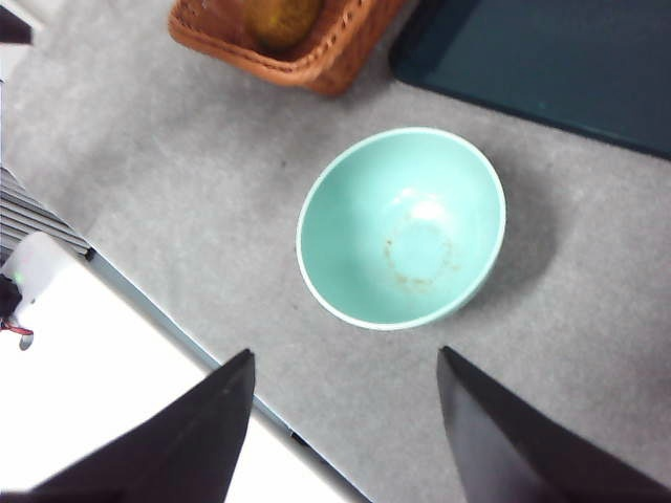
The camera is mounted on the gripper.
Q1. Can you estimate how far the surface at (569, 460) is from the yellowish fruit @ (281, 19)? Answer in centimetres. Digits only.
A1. 39.6

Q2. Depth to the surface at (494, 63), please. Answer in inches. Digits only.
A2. 12.9

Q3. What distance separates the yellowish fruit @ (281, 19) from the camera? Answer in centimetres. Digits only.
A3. 38.9

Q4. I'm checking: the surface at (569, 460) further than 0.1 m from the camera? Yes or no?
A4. No.

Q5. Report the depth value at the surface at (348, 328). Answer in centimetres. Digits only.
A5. 31.3

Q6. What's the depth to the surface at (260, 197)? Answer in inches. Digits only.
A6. 14.9

